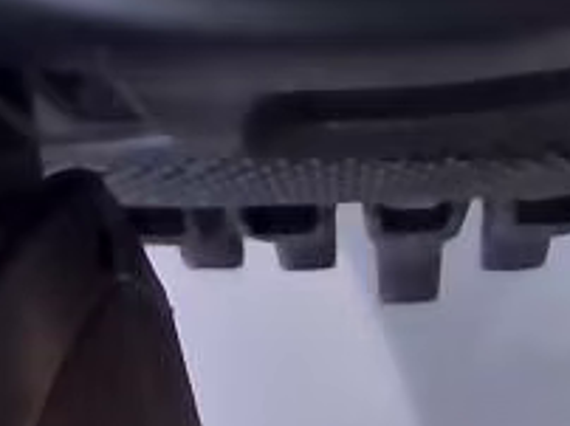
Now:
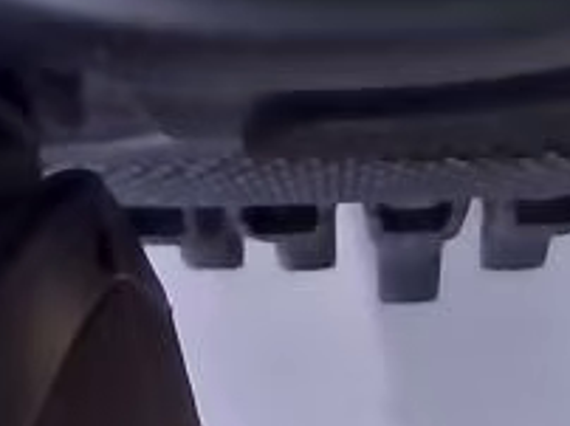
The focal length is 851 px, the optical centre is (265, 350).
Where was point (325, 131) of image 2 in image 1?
on the gripper
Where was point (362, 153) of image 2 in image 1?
on the gripper
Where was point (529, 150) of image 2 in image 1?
on the gripper
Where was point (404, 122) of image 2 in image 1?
on the gripper
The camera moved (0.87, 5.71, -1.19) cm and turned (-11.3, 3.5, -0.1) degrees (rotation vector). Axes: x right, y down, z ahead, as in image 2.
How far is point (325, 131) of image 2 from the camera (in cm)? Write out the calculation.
Same point in image 1: it moves with the camera, so can't triangulate
Depth by eye ≈ 6.8 cm
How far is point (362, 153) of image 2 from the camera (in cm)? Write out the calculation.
Same point in image 1: it moves with the camera, so can't triangulate
Depth by eye ≈ 7.3 cm
